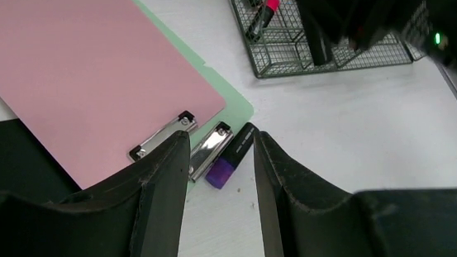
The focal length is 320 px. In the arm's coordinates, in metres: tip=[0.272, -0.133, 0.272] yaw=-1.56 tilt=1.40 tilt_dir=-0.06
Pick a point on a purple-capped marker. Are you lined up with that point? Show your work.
Purple-capped marker: pixel (233, 156)
Where the gripper would land if it went straight down: (145, 218)
Gap right in the picture ≈ 0.103 m
Gap up in the picture ≈ 0.082 m
Picture right, in the arm's axes = (cos(yaw), sin(yaw)) = (cos(-1.56), sin(-1.56)) = (0.011, -1.000)
Picture up, in the arm's axes = (-sin(yaw), cos(yaw)) = (1.000, 0.011)
Move = gap right × picture right + gap up × picture up = 0.103 × (0.011, -1.000) + 0.082 × (1.000, 0.011) = (0.083, -0.102) m
Goal = tip + move = (0.272, -0.133) + (0.083, -0.102) = (0.355, -0.235) m
Length of the move = √(0.083² + (-0.102)²) = 0.132 m
Lined up (within 0.02 m)? 0.132 ≥ 0.02, so no
